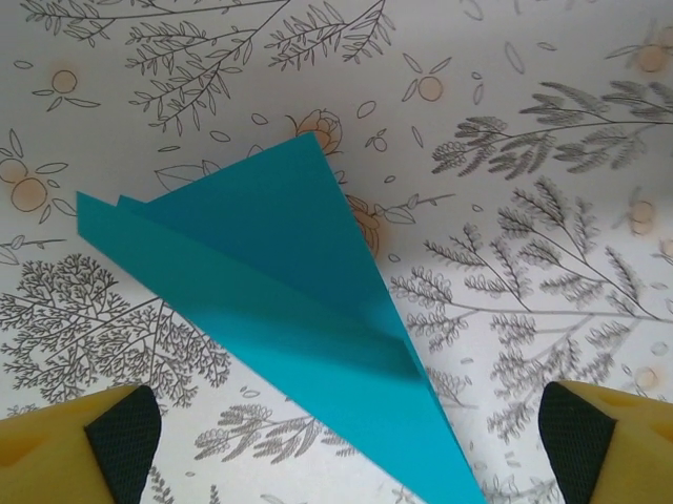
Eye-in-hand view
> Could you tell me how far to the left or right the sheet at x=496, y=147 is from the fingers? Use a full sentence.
The sideways correction needed to align the end effector with the sheet at x=496, y=147 is 5.8 cm to the right.
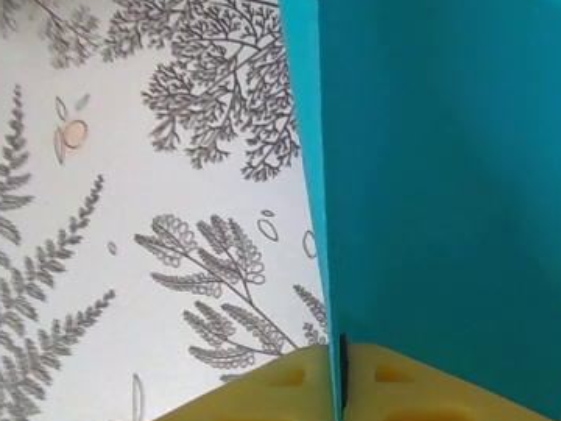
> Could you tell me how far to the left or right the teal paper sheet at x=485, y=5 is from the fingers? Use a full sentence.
The sideways correction needed to align the end effector with the teal paper sheet at x=485, y=5 is 3.0 cm to the right.
